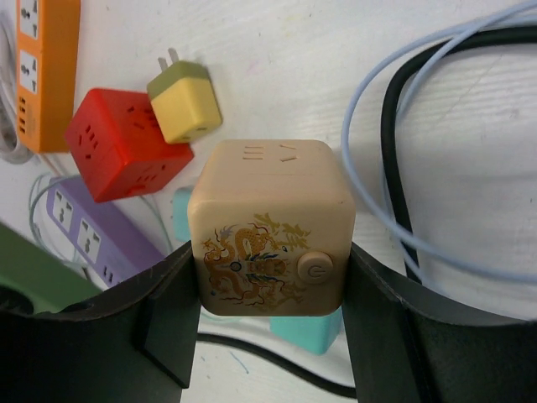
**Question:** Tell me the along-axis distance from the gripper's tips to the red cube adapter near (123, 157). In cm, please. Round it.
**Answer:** 8 cm

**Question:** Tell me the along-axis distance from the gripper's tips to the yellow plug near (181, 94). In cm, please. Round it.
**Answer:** 11 cm

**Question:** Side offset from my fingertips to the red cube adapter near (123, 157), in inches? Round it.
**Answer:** 4 in left

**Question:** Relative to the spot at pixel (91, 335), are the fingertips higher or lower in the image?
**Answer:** higher

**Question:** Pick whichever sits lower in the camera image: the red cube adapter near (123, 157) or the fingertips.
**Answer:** the fingertips

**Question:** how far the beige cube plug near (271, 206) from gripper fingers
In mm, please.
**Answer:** 51 mm

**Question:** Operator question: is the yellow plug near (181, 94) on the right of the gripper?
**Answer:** no

